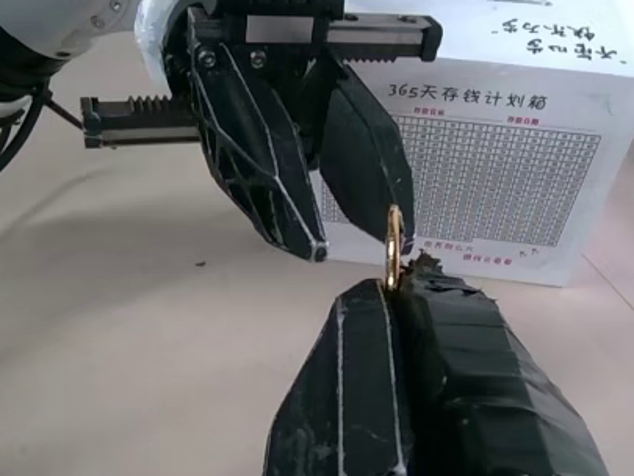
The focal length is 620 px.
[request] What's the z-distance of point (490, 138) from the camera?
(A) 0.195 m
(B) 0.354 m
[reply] (B)
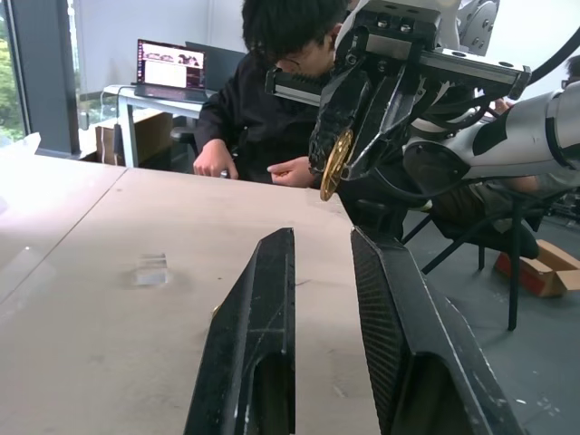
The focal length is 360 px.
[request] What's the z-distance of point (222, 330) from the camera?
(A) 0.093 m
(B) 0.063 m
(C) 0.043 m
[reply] (B)
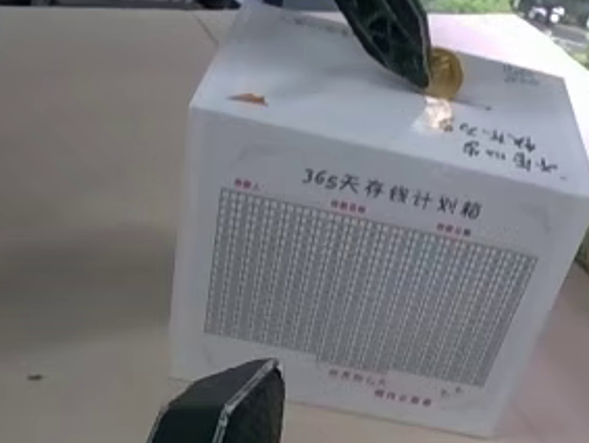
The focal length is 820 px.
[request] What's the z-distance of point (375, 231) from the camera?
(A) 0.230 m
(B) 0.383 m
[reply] (B)
